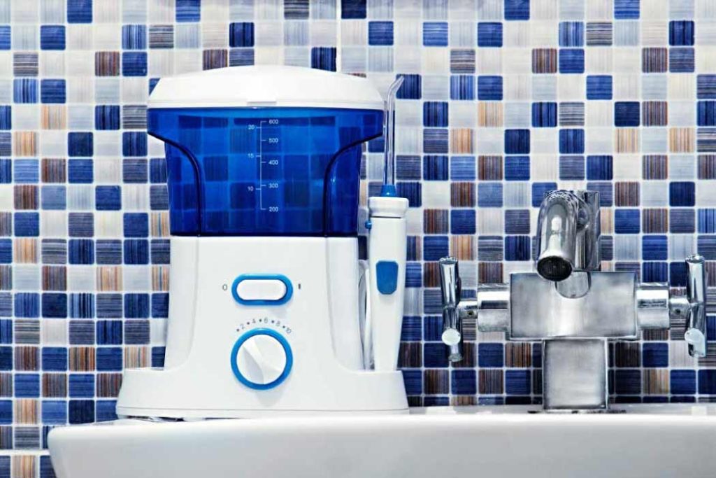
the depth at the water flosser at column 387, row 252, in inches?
It's roughly 41.2 in from the lens.
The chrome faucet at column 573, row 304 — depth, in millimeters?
Roughly 1043 mm from the viewpoint.
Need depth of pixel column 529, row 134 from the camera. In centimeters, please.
Its depth is about 112.9 cm.
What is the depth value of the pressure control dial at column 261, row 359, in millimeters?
Roughly 1008 mm from the viewpoint.
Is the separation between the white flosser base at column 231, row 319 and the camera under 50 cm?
No
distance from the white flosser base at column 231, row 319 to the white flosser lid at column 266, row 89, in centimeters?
It comes to 14.4 cm.
